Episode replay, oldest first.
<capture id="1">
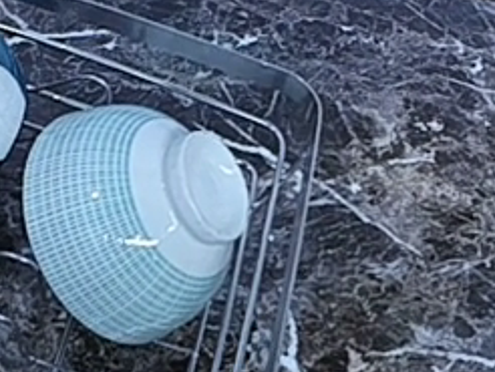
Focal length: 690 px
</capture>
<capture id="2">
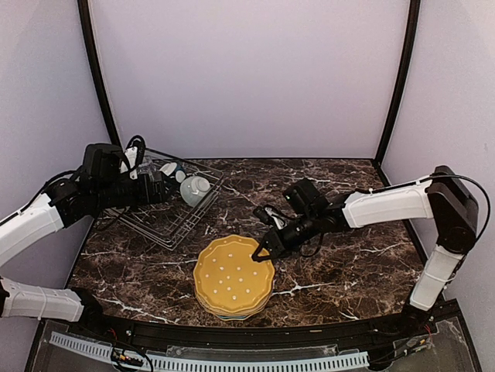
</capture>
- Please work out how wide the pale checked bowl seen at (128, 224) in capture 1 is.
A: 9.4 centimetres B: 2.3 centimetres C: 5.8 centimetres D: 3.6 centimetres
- A
